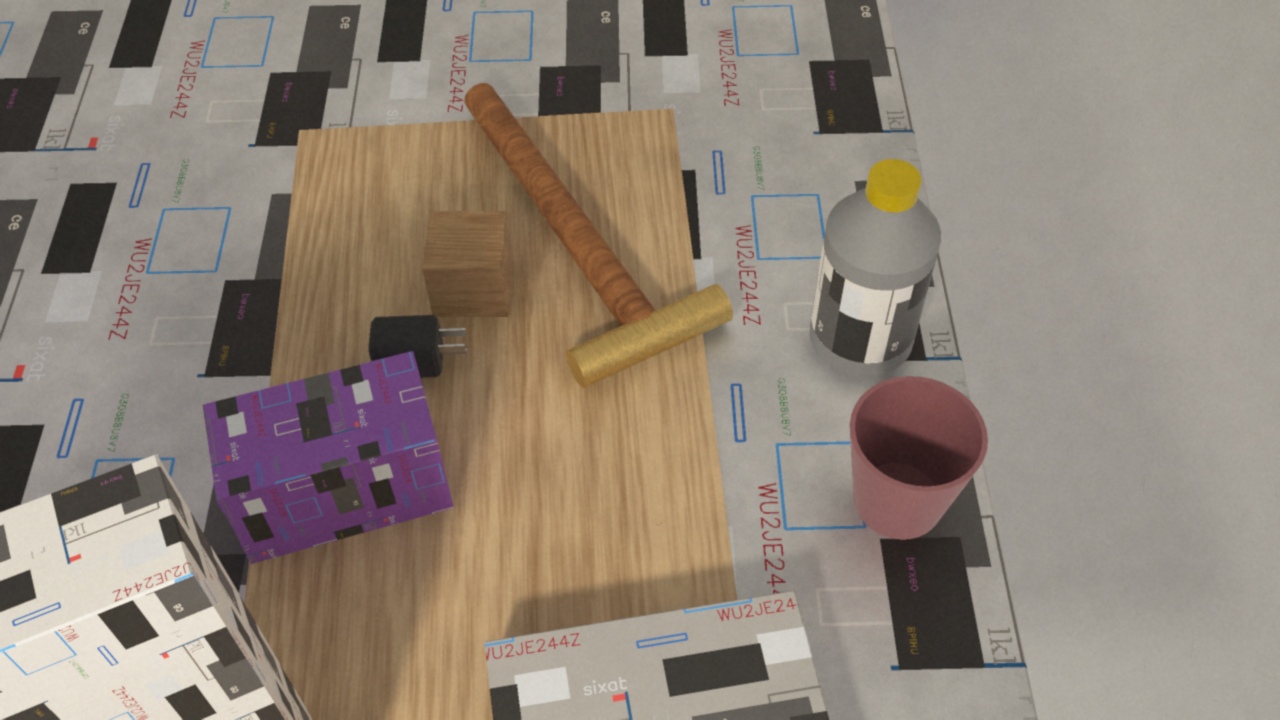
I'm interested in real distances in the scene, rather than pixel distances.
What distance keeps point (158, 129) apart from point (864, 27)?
0.557 m

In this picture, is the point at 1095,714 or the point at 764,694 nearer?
the point at 764,694

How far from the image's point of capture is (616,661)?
0.678 meters

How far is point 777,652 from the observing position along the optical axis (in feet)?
2.232

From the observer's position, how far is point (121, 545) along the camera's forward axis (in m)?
0.446

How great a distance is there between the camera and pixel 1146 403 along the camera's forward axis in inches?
75.46

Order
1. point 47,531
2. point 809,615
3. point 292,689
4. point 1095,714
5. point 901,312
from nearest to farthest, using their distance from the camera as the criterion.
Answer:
point 47,531
point 292,689
point 809,615
point 901,312
point 1095,714

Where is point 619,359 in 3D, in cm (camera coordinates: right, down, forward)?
(-1.3, 0.0, 81.7)

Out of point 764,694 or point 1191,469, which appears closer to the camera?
point 764,694

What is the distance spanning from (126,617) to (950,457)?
18.87 inches

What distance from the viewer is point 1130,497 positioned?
5.979 feet

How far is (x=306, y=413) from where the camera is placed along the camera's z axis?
72.7 centimetres

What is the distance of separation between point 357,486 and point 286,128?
1.199ft

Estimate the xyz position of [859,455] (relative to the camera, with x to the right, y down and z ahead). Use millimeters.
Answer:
(121, 53, 709)

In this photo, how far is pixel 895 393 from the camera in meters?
0.745

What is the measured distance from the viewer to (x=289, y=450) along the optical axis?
0.712 meters

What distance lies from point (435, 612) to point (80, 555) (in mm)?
313
